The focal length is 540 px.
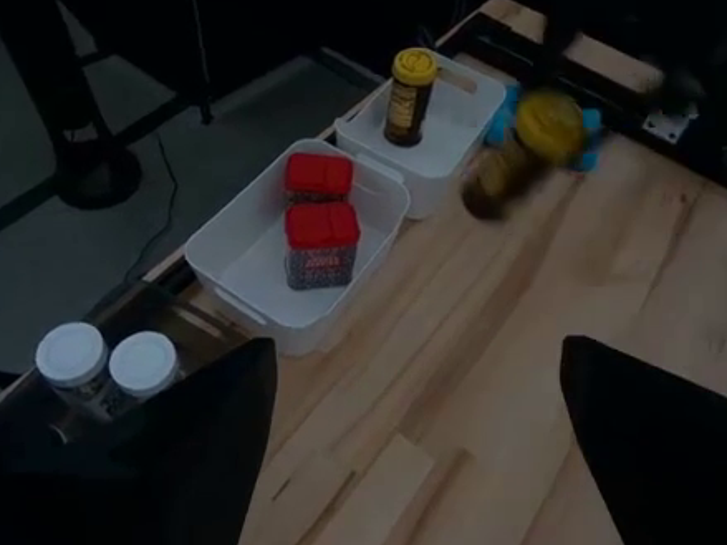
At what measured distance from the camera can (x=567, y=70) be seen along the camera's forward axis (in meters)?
0.789

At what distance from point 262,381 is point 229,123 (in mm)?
1856

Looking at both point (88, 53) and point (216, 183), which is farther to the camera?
point (88, 53)

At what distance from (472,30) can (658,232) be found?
41.5 cm

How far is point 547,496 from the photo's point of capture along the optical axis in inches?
18.38

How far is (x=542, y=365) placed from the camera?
0.536 metres

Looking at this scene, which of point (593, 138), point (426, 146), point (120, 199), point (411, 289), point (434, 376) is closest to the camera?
point (434, 376)

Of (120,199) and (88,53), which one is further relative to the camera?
(88,53)

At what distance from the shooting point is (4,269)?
143.9 centimetres

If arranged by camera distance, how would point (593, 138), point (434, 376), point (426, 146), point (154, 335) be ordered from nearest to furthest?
point (154, 335), point (434, 376), point (426, 146), point (593, 138)

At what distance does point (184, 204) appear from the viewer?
1.616 metres

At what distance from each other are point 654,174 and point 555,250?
0.219 m

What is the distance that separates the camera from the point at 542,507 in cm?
46.1

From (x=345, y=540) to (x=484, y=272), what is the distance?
30.7cm

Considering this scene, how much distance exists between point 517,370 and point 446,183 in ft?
0.678

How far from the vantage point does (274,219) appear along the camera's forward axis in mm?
582

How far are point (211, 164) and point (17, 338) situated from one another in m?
0.734

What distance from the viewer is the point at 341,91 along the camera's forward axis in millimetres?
1969

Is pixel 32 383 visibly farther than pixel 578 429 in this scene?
Yes

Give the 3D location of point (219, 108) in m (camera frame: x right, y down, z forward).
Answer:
(-0.497, -0.567, 1.857)

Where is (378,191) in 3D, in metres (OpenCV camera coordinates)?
(0.016, -0.084, 0.553)

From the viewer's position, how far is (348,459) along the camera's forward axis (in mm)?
469

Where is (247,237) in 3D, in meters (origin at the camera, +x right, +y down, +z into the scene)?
(-0.120, -0.036, 0.558)
